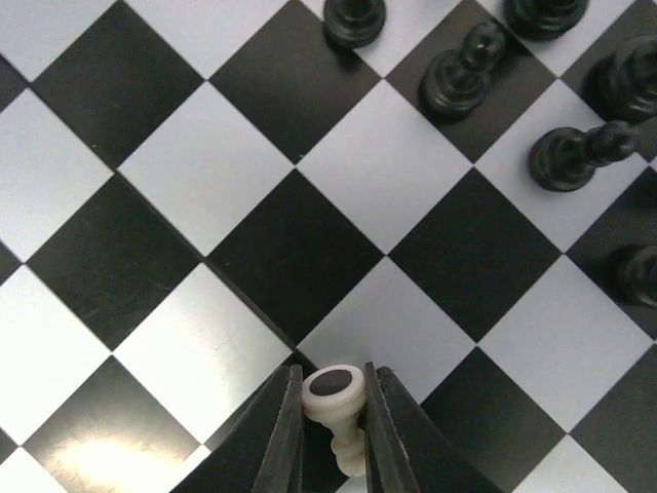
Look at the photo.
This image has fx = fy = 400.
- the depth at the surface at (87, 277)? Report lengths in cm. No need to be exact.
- Roughly 10 centimetres from the viewpoint.
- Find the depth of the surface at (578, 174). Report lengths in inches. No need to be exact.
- It's about 4 inches away.
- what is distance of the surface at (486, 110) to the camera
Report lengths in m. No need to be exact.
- About 0.10 metres from the camera.
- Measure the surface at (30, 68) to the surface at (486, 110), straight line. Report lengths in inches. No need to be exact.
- ~5 inches
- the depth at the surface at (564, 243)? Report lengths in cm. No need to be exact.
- About 10 centimetres from the camera.
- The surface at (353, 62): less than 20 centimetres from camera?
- Yes.
